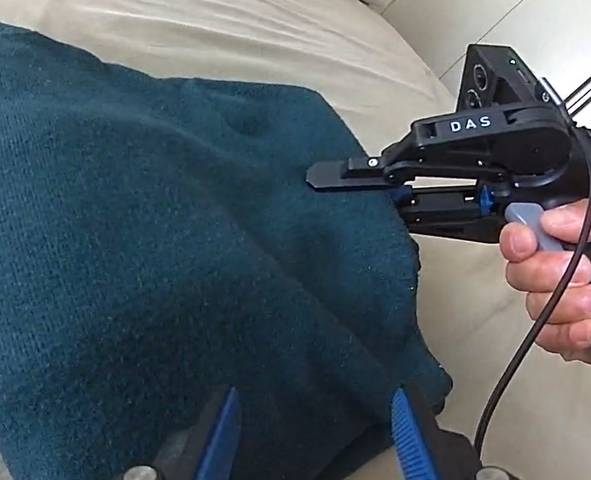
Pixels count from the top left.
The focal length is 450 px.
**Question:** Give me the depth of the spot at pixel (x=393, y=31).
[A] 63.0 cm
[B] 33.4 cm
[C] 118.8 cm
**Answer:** [C] 118.8 cm

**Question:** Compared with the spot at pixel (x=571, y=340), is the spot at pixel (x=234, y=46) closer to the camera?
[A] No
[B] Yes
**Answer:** [A] No

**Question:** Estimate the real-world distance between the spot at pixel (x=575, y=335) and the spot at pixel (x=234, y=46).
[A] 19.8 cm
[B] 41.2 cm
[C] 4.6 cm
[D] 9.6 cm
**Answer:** [B] 41.2 cm

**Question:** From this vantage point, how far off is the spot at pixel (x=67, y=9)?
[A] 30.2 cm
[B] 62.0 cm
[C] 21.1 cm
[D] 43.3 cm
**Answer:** [A] 30.2 cm

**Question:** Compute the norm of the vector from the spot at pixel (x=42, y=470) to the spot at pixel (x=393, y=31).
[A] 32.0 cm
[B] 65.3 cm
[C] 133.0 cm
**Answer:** [C] 133.0 cm

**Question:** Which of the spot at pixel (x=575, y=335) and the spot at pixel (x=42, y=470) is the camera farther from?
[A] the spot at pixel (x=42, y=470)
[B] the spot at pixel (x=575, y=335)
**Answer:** [B] the spot at pixel (x=575, y=335)

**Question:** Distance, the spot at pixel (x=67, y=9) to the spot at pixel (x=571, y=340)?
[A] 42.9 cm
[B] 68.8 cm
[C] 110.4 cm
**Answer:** [A] 42.9 cm

